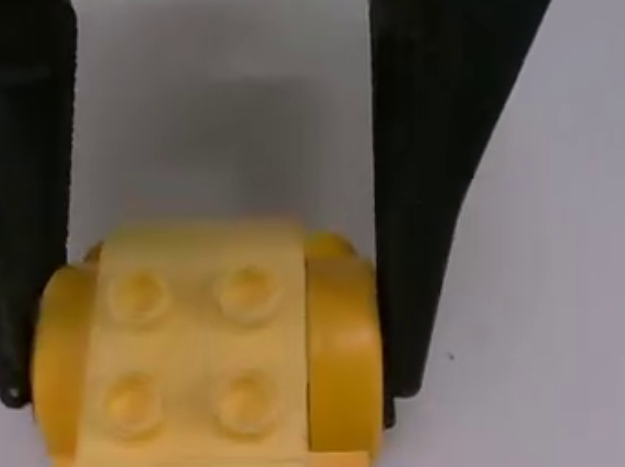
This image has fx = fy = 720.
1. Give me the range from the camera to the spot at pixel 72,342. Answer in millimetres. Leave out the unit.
108
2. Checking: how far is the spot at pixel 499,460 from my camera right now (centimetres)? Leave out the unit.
13.2
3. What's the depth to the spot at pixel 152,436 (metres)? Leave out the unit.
0.095
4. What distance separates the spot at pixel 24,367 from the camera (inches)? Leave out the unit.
4.5
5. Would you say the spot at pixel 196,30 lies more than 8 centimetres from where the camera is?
yes
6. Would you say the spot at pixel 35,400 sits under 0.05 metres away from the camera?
no
